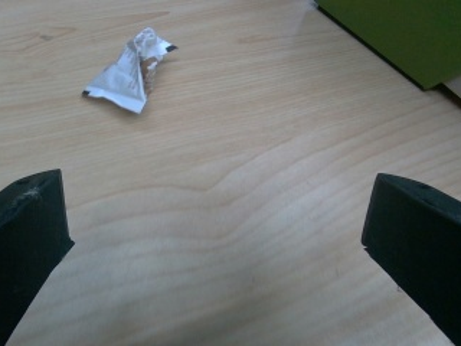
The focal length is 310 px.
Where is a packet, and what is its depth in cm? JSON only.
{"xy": [123, 84], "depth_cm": 17.2}
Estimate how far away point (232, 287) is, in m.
0.127
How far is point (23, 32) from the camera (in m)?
0.230
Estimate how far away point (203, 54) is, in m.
0.216
